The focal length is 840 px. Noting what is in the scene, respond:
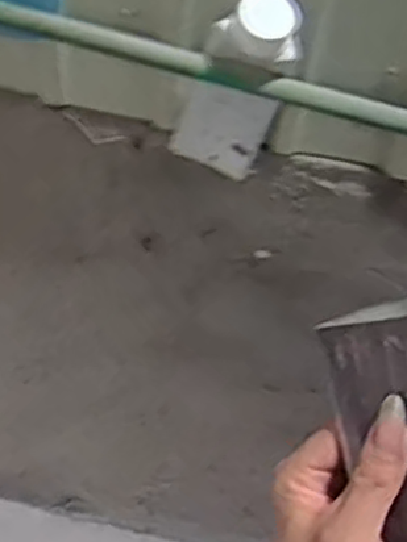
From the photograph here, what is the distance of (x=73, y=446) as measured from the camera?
4.377ft

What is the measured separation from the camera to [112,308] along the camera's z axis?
3.415 ft

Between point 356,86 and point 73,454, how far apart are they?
85.2 cm

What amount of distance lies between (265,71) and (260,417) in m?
0.577

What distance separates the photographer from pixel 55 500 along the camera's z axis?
1479 mm

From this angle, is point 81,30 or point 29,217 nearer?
point 81,30

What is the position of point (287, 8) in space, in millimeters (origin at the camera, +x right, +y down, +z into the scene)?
(68, -211, 656)

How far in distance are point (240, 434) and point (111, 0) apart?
70.4cm

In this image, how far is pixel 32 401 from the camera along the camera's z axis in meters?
1.241

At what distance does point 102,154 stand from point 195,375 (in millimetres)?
374

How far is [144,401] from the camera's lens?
1195mm

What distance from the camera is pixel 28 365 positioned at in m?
1.169

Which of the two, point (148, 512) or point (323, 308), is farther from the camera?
point (148, 512)

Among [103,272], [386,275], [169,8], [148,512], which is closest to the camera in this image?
[169,8]

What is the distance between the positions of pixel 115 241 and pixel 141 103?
8.09 inches

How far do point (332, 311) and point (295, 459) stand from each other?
1.706 ft

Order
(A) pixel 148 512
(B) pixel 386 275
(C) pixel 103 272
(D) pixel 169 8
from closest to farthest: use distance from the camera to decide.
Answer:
(D) pixel 169 8
(B) pixel 386 275
(C) pixel 103 272
(A) pixel 148 512

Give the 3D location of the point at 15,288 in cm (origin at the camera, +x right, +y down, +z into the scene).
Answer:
(-23.6, 2.1, 105.4)

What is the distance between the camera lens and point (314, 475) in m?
0.433

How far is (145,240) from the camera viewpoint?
930 millimetres

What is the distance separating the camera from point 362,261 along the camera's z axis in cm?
88.8

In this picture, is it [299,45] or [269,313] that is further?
[269,313]

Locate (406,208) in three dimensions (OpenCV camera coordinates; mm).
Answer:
(199, -62, 821)
